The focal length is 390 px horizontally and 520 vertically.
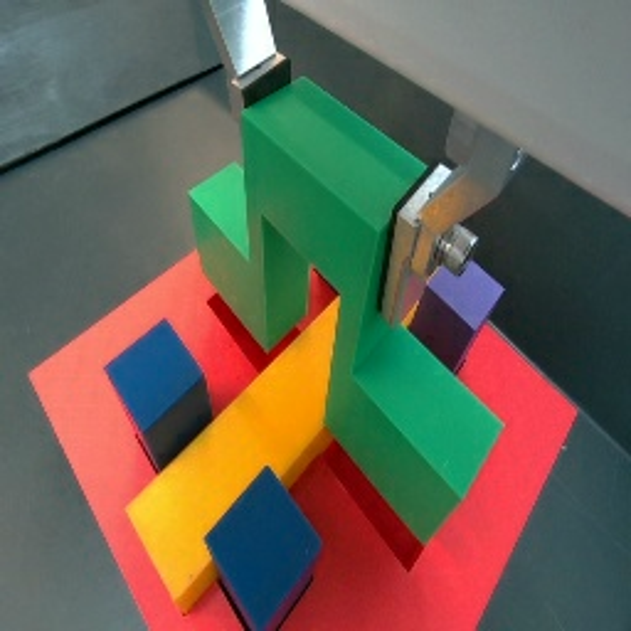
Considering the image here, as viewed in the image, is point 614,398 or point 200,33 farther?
point 200,33

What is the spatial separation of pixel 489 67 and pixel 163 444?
156 mm

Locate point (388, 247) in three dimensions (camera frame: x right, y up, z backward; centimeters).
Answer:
(2.3, 1.5, -11.2)

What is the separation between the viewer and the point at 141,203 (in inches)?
13.93

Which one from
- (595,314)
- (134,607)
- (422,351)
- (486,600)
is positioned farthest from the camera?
(595,314)

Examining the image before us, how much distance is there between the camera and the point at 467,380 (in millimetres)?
236

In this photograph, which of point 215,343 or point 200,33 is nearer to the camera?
point 215,343

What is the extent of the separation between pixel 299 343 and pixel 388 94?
0.219m

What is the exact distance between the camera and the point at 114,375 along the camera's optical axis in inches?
6.19

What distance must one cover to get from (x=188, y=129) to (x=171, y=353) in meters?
0.300

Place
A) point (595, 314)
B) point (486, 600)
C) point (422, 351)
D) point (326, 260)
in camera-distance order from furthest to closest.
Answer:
point (595, 314) > point (486, 600) > point (422, 351) > point (326, 260)

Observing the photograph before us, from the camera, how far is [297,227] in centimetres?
13.1

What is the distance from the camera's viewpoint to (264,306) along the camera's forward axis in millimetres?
176

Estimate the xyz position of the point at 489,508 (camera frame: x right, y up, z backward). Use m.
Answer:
(0.095, -0.077, -0.201)

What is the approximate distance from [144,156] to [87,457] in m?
0.261

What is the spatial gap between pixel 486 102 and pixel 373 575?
6.59 inches

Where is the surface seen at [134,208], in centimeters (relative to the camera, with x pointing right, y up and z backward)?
(-15.9, 7.3, -35.0)

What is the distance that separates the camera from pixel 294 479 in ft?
0.630

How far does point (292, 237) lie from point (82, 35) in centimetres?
38.5

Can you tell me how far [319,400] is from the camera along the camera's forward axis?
190 mm

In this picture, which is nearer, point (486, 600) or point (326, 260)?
point (326, 260)

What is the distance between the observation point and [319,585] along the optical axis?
17.8 centimetres

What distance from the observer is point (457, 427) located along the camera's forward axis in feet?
0.444
